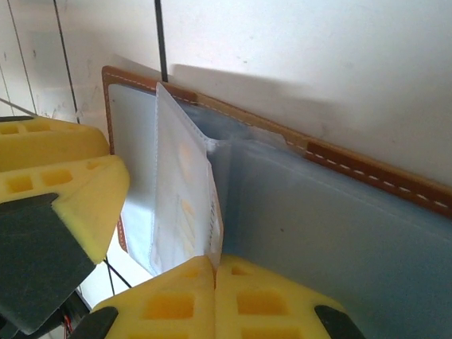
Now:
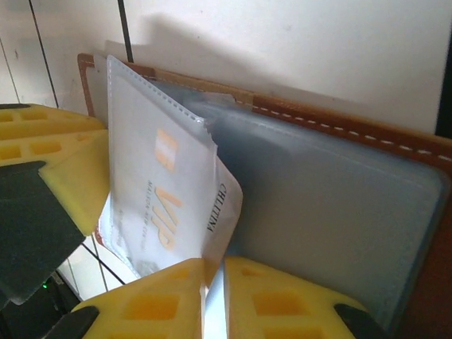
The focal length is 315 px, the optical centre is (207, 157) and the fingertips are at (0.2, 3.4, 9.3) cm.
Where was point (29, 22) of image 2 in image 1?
[52, 24]
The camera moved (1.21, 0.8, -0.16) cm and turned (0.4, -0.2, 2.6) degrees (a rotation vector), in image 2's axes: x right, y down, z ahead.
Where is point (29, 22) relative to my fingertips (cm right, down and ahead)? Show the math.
Same point in image 1: (52, 24)
Lens distortion: small
With the camera's turn undone = (52, 24) rotated by (-0.4, 0.2, -2.6) degrees = (48, 34)
Shift in x = 48 - 29 = 19 px
Pixels from centre = 48 - 207 = -159 px
Depth = (focal length * move right - pixels from centre * move ahead) / shift = (315 * 1.21 - (-159) * (-0.16)) / 19 = (381.15 - 25.44) / 19 = 355.71 / 19 = 18.7 cm
Right of the camera ~ -10.7 cm
Down from the camera ~ -8.1 cm
Offset = (right, down, depth) - fingertips = (-10.7, -8.1, 18.7) - (0.2, 3.4, 9.3) = (-10.9, -11.5, 9.4) cm
Between the fingers? no
